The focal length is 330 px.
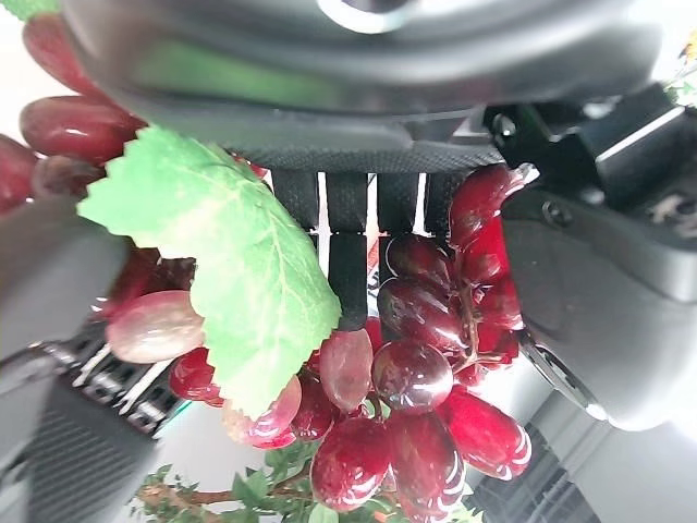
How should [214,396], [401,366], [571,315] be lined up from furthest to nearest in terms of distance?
[214,396]
[401,366]
[571,315]

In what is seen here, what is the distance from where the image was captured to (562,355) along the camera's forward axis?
72mm

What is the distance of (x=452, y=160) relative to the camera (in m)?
0.078

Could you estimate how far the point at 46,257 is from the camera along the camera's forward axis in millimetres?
70

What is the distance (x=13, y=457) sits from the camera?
0.084 m

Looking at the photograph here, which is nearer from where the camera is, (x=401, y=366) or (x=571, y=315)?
(x=571, y=315)

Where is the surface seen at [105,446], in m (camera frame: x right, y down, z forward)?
(-0.078, 0.052, 0.098)

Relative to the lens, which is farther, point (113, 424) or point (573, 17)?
point (113, 424)

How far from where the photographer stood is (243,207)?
7.8cm

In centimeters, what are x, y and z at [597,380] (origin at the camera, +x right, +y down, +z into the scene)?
(4.6, 2.2, 6.6)

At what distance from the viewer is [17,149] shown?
0.097 m

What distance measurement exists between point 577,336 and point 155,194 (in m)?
0.092

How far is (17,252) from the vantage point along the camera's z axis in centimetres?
6.7

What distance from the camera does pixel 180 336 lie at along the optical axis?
0.108 metres

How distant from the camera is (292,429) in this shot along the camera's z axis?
10.5 centimetres

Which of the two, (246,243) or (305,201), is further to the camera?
(305,201)

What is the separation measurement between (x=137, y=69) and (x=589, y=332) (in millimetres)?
86

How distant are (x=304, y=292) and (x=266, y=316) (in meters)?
0.011

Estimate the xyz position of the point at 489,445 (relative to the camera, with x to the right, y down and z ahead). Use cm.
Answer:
(3.2, 4.6, 8.7)

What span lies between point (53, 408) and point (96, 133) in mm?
80

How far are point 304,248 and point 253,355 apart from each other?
0.029 m

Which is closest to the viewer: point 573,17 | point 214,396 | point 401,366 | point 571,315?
point 573,17

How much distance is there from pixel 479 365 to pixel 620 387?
0.040 metres
